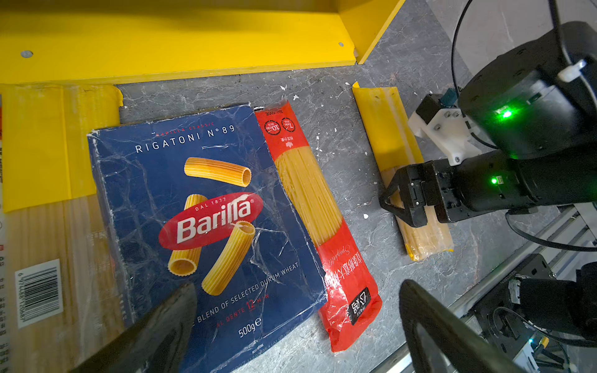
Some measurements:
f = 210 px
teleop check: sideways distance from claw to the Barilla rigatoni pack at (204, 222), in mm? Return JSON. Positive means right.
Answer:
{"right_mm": -81}
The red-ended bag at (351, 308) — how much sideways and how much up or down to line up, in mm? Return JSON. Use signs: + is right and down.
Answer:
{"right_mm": 58, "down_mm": 125}
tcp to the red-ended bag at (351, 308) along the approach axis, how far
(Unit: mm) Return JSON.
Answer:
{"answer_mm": 78}
